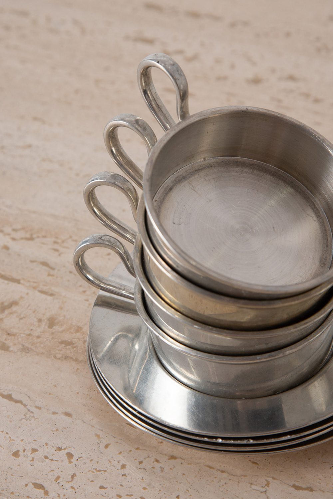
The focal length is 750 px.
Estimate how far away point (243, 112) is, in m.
0.36
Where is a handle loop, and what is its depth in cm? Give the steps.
Position in the image: (153, 94)
Opposite edges: (153, 54), (173, 124)
Apparent size = sqrt((173 - 153)^2 + (124 - 54)^2) = 73 px
Real size: about 3.4 cm
Distance from the camera = focal length * real size / apparent size = 750 * 3.4 / 73 = 34.9 cm
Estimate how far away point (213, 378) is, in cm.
36.7
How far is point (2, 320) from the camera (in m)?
0.45
